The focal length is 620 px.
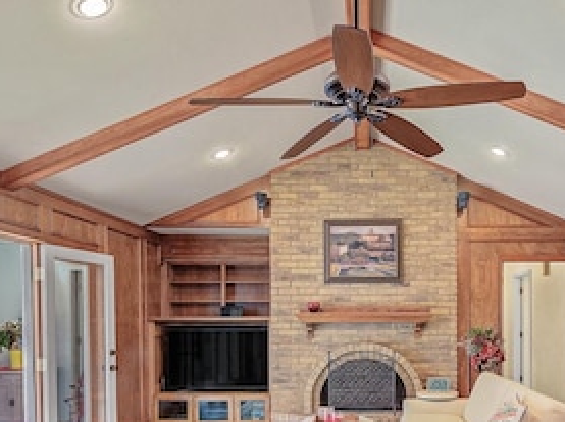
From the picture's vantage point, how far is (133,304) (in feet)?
22.4

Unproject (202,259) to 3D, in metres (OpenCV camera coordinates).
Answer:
(-0.91, 0.62, 7.51)

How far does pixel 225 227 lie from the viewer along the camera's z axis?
23.2 feet

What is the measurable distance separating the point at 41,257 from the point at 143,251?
211cm

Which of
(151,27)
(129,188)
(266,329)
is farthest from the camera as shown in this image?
(266,329)

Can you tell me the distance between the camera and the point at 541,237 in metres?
6.42

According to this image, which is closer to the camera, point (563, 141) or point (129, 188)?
point (563, 141)

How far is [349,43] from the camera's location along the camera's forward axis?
259 centimetres

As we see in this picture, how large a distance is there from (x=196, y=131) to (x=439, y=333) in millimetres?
3220

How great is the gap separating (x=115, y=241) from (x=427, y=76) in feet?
11.6

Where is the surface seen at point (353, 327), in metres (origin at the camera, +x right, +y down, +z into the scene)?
(0.77, 1.25, 6.43)

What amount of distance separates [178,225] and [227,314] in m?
1.16

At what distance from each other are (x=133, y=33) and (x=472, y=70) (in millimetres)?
2105

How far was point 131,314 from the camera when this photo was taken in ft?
22.1

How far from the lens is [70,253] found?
540cm

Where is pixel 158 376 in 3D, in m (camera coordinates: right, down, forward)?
(-1.40, 1.91, 7.04)

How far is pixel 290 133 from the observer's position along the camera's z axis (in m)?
5.87

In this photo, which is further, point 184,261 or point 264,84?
point 184,261

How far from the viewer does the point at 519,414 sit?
3315 millimetres

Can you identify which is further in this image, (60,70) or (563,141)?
(563,141)

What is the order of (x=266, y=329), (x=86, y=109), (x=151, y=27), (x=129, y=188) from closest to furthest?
(x=151, y=27) < (x=86, y=109) < (x=129, y=188) < (x=266, y=329)

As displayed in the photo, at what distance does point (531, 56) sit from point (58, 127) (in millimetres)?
2973

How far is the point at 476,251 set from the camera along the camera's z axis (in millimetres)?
6518
